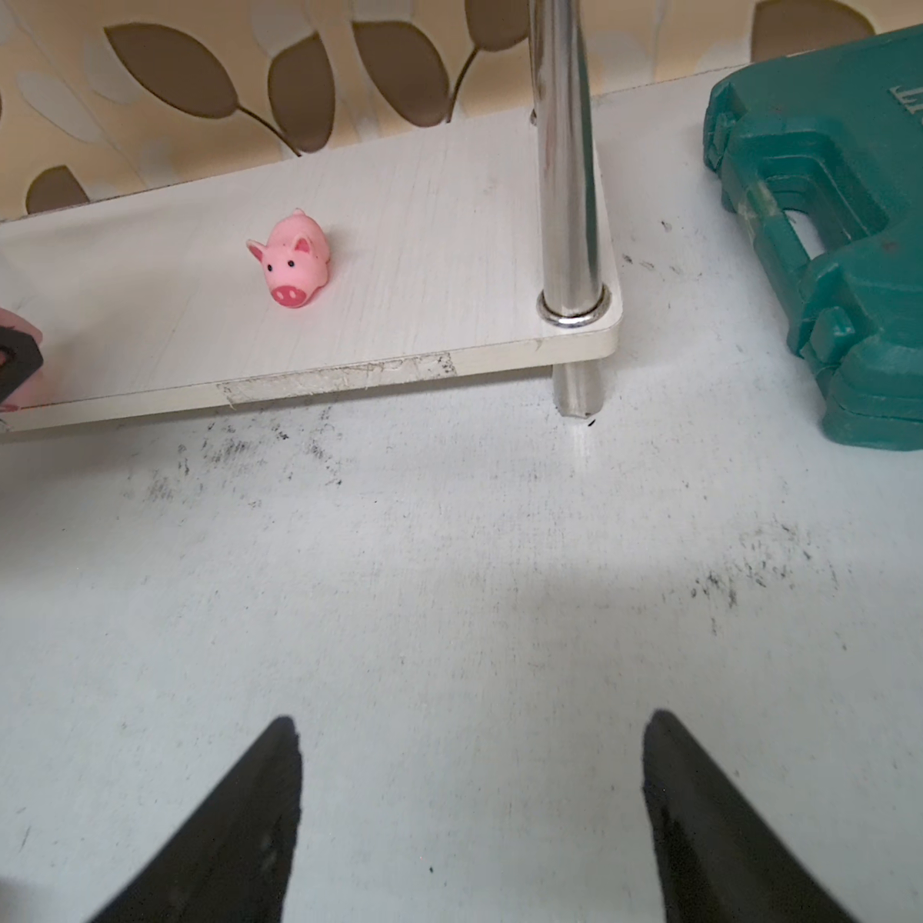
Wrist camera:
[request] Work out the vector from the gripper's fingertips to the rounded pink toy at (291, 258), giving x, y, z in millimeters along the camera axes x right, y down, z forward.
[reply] (-86, -143, 168)
